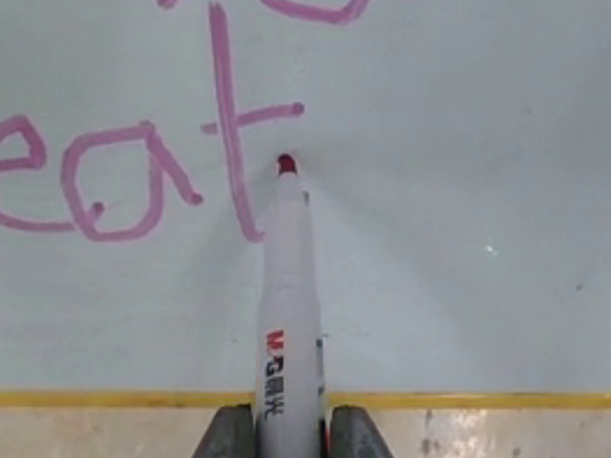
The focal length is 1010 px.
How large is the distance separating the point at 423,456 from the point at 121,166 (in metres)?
0.125

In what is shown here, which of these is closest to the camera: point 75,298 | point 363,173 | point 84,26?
point 84,26

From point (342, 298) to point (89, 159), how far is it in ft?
0.206

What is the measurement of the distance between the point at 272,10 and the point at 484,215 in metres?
0.062

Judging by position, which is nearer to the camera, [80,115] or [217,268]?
[80,115]

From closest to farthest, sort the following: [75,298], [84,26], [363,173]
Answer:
[84,26] → [363,173] → [75,298]

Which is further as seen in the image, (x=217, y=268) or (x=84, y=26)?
(x=217, y=268)

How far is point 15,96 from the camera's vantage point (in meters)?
0.173

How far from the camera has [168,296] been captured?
213 millimetres

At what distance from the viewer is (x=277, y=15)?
0.163 metres

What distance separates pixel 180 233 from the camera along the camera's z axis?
19.9 cm

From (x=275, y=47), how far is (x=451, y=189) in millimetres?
47

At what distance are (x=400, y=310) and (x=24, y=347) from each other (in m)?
0.084

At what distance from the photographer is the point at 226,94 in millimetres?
174

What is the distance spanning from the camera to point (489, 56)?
0.169 meters

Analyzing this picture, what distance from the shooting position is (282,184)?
186mm

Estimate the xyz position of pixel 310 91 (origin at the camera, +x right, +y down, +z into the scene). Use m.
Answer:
(0.001, -0.023, 0.174)

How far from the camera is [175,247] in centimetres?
20.2

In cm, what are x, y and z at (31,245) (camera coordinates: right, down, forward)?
(-5.4, 0.3, 20.0)

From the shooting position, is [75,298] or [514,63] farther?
[75,298]

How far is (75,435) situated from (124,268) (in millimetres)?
73

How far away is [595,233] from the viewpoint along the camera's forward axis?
0.201 metres

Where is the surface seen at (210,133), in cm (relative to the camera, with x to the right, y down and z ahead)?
(-1.7, -1.7, 18.0)
